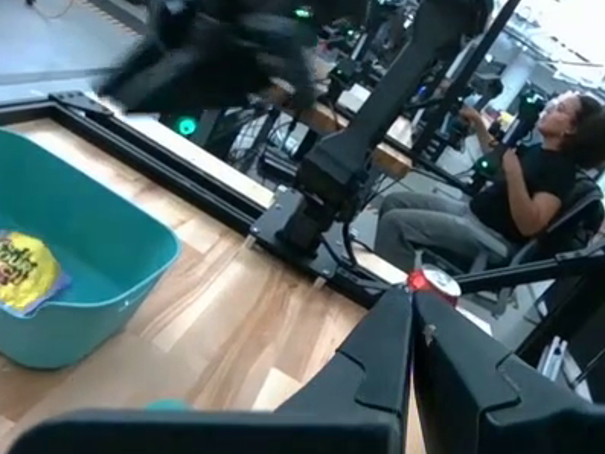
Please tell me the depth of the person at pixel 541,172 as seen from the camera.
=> 1.91 m
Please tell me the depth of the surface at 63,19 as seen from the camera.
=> 3.98 m
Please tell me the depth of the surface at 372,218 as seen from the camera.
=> 2.67 m
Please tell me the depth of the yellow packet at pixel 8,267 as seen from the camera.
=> 0.41 m
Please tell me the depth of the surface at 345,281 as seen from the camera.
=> 0.68 m
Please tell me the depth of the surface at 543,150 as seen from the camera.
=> 1.92 m
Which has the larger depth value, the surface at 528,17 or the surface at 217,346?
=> the surface at 528,17
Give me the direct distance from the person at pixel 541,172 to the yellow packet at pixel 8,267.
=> 1.94 m
